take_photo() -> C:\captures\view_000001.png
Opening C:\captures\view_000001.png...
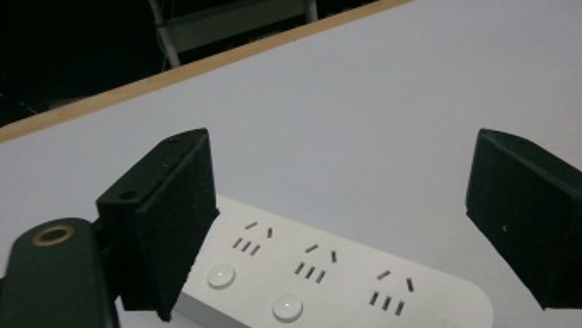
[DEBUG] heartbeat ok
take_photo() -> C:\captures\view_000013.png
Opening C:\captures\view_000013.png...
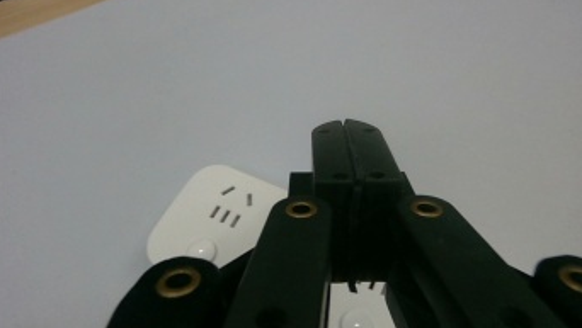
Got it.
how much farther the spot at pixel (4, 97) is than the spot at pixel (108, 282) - 93 millimetres
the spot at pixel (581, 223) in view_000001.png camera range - 69 millimetres
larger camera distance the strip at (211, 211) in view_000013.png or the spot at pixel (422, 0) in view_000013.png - The spot at pixel (422, 0) in view_000013.png
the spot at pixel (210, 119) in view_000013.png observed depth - 284 millimetres
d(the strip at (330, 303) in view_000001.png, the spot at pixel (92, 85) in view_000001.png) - 1888 millimetres
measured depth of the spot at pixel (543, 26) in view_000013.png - 322 millimetres
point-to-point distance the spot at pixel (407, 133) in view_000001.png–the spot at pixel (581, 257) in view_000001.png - 269 millimetres
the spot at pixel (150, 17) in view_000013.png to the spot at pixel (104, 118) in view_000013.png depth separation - 68 millimetres
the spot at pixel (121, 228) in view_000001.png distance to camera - 75 millimetres
